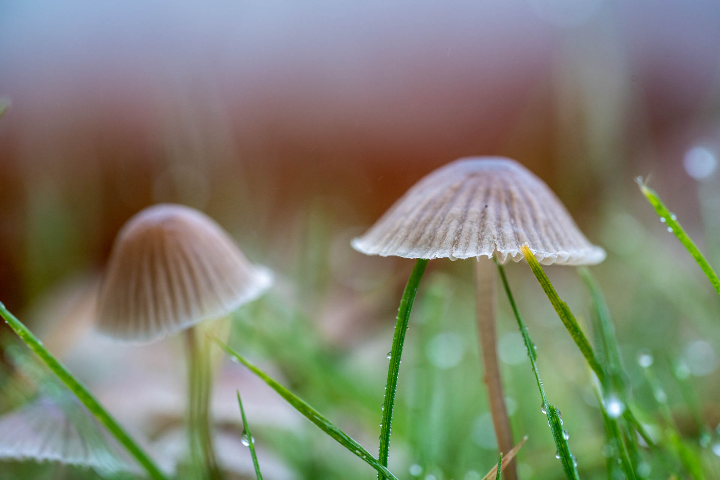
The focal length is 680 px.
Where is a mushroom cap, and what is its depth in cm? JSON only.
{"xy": [479, 217], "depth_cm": 5.6}
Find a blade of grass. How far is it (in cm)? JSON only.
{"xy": [582, 342], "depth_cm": 5.4}
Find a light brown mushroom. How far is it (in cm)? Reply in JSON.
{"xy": [173, 275], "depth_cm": 7.2}
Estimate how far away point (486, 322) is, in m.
0.06
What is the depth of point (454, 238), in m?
0.05
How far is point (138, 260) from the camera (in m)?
0.07
